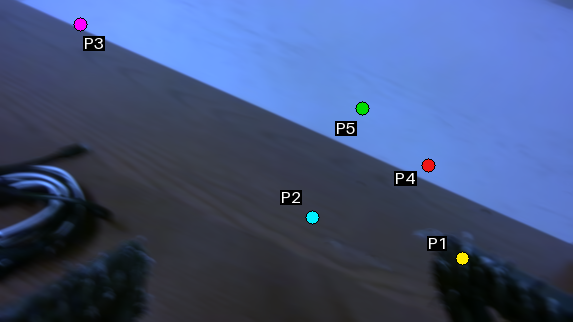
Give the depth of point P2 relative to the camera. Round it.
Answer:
15in.
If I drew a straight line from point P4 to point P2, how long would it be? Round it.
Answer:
12in.
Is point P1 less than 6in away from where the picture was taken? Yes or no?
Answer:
Yes.
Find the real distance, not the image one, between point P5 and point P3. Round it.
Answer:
25in.
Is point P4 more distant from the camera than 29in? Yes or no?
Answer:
No.
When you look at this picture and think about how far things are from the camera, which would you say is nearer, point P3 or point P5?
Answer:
Point P5.
